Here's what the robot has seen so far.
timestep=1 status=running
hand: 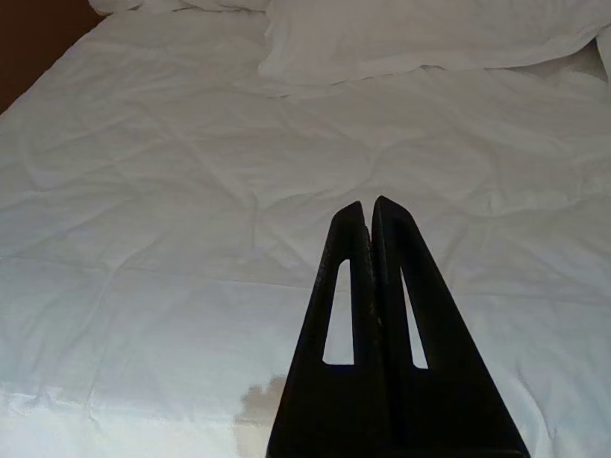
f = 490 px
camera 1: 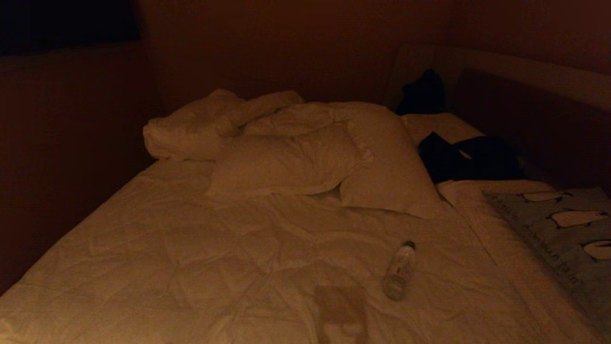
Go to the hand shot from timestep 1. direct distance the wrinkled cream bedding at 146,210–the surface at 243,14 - 65.1 cm
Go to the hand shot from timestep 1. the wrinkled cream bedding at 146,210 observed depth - 65.5 cm
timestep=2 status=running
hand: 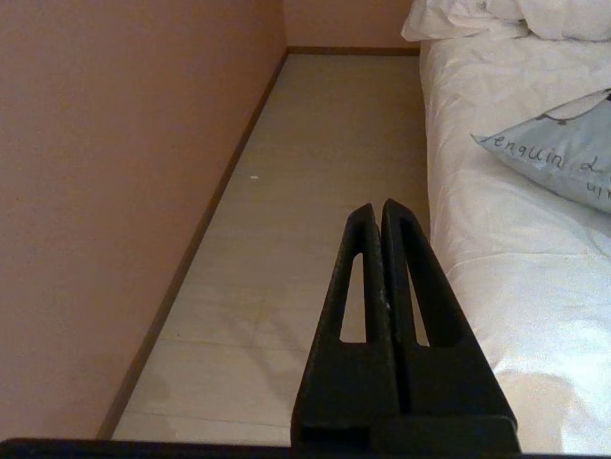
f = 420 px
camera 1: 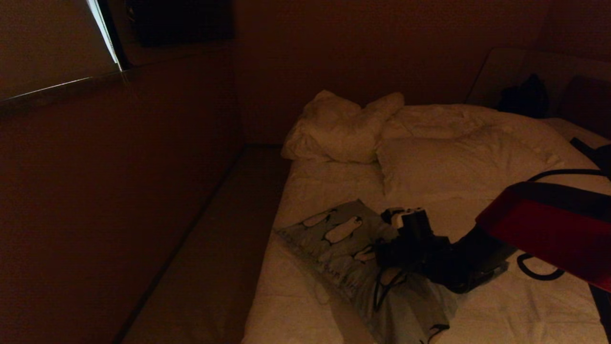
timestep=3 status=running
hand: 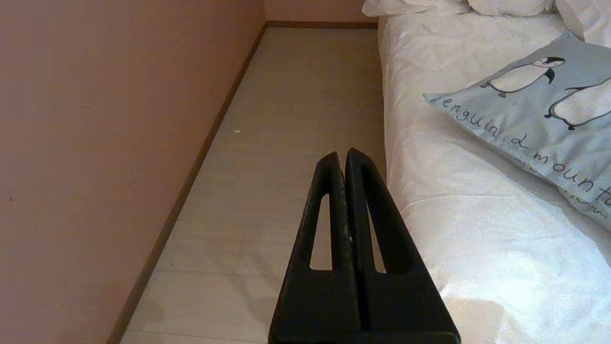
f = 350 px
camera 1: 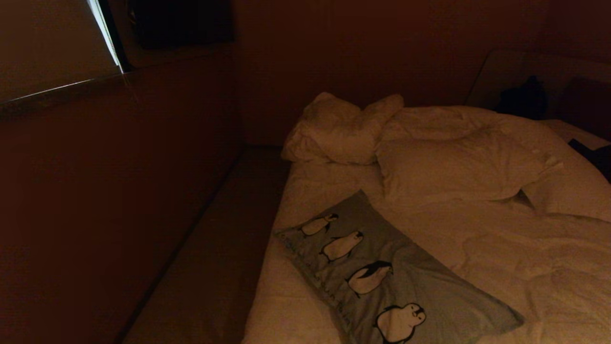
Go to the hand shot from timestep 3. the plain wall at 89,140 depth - 81.5 cm
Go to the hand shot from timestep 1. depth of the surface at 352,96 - 84.7 cm
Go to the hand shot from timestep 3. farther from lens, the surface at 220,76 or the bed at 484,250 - the surface at 220,76
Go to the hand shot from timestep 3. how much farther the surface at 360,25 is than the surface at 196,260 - 119.2 cm
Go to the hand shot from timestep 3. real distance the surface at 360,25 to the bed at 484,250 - 213.0 cm
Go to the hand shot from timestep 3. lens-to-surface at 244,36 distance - 189.8 cm
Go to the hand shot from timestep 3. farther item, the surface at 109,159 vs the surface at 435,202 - the surface at 109,159
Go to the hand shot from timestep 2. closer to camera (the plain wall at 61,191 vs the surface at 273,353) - the plain wall at 61,191
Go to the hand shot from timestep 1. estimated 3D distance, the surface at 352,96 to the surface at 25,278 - 56.6 cm
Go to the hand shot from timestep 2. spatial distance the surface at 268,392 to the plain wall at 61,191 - 63.3 cm
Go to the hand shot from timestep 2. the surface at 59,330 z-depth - 81.9 cm
